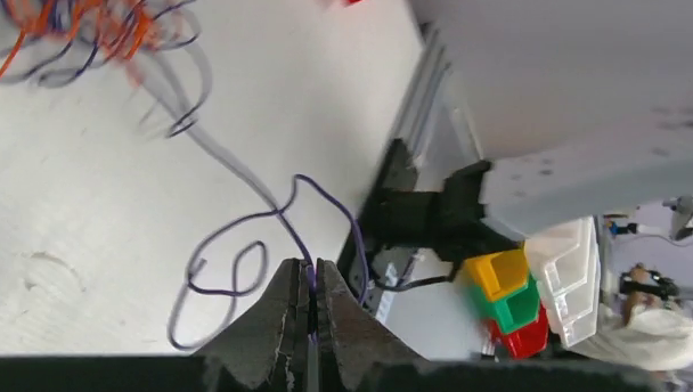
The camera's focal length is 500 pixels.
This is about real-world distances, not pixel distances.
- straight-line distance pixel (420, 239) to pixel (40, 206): 360 mm.
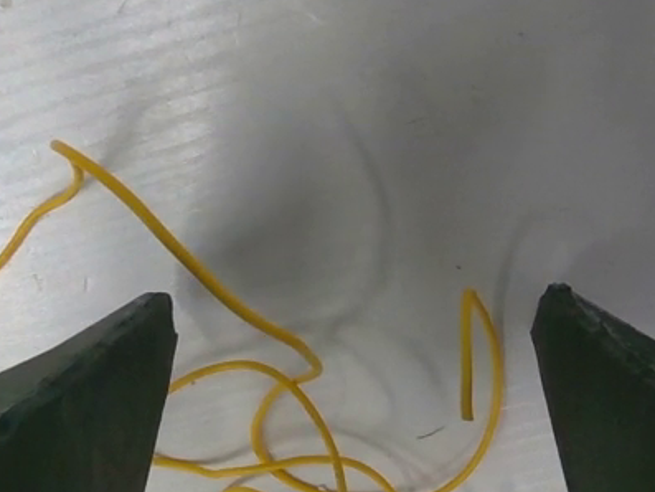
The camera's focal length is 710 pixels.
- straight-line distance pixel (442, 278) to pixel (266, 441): 64 mm.
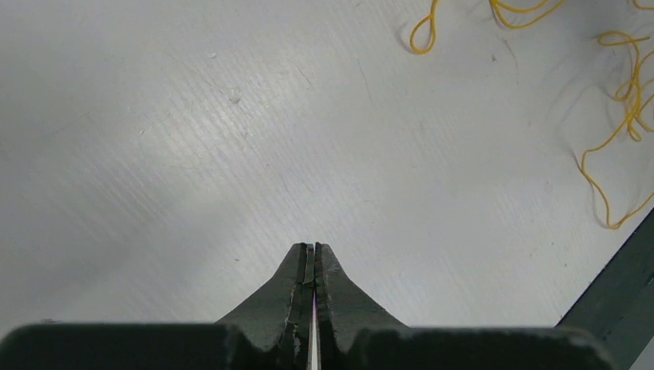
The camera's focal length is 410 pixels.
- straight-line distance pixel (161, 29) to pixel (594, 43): 324 mm.
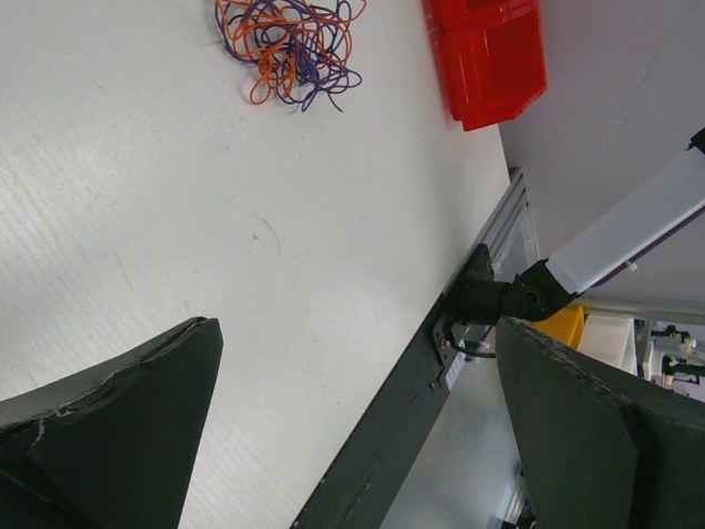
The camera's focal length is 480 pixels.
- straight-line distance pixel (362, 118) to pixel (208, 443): 323 mm.
